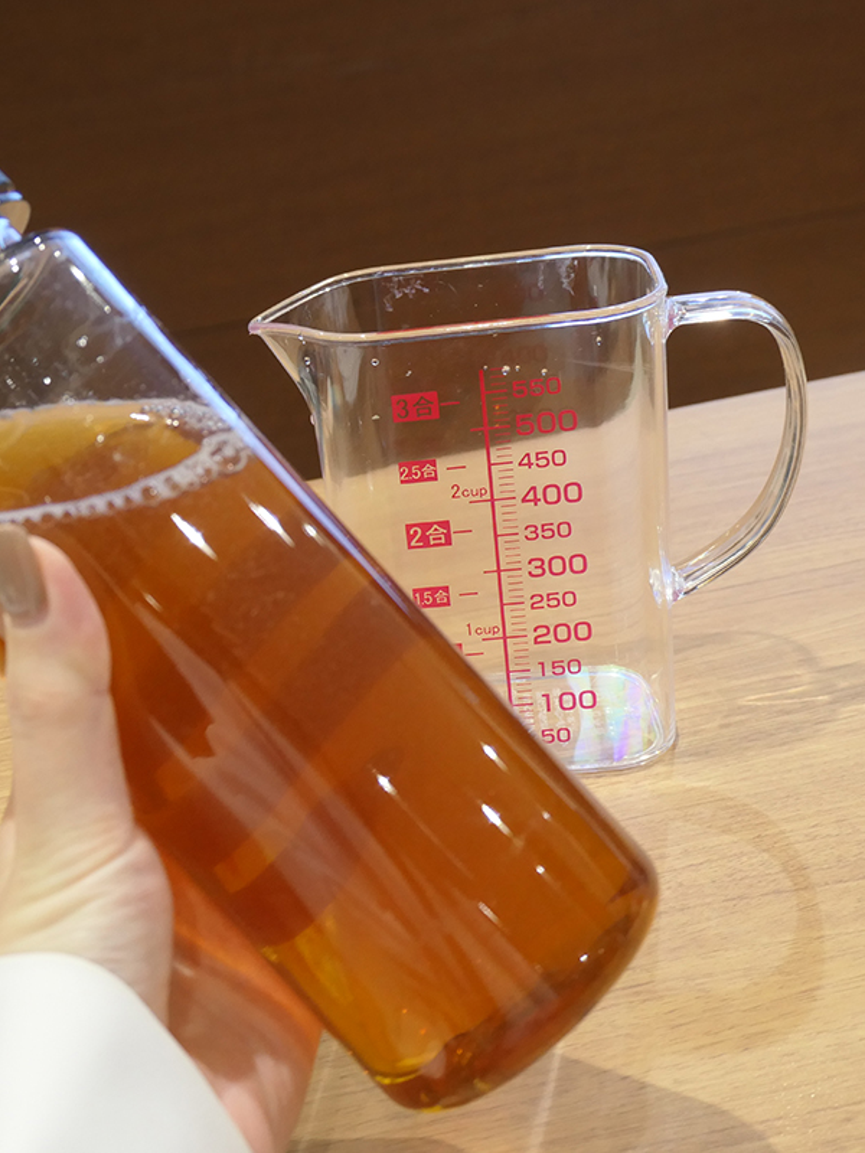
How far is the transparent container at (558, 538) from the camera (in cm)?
49.5
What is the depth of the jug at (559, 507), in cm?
49.5
